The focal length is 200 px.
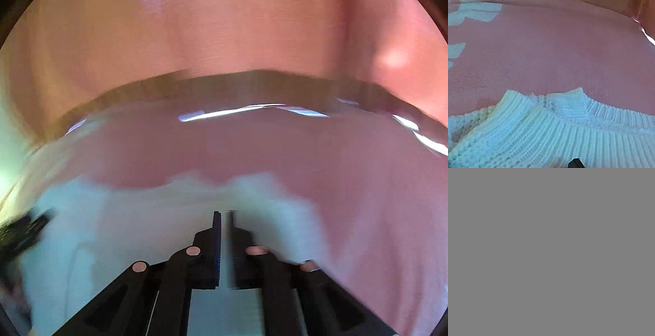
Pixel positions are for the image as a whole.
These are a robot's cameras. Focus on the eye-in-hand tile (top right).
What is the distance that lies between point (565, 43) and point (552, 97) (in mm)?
119

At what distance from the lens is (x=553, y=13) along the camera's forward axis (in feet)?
1.119

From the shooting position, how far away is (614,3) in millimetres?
373

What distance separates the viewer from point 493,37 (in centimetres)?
26.2

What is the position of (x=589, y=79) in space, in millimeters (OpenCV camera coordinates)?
(44, -6, 229)

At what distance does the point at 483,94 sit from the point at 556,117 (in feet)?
0.251

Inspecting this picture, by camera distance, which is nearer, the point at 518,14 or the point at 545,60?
the point at 545,60

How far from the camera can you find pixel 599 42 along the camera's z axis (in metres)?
0.294

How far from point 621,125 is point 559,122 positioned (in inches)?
2.45

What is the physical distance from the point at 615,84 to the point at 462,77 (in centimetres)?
17.5

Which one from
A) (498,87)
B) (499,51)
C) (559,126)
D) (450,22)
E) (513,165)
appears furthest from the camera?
(450,22)

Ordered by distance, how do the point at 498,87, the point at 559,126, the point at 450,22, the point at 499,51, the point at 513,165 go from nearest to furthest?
the point at 513,165
the point at 559,126
the point at 498,87
the point at 499,51
the point at 450,22

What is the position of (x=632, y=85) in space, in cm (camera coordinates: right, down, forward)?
(10.4, -0.1, 23.9)

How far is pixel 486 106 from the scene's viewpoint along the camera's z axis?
0.580ft

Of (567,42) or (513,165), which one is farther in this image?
(567,42)

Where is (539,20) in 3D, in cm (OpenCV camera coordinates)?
(-1.7, -10.3, 31.5)

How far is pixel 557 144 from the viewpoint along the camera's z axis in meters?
0.140

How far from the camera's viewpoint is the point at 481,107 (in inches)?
6.89

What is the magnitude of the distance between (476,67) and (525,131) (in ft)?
0.369

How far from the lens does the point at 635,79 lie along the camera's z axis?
25.0 centimetres

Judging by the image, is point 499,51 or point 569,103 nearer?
point 569,103

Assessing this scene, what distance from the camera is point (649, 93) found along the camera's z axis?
23.6cm

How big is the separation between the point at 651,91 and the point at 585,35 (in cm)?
12.9
